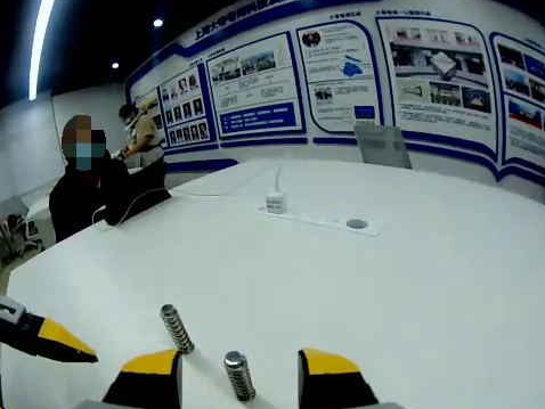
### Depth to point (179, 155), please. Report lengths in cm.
348.4 cm

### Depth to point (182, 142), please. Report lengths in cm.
333.8 cm

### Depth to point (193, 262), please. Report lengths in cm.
34.7 cm

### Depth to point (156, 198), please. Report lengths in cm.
69.7 cm

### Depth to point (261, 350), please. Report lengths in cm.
19.1 cm

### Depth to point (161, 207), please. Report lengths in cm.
65.0 cm

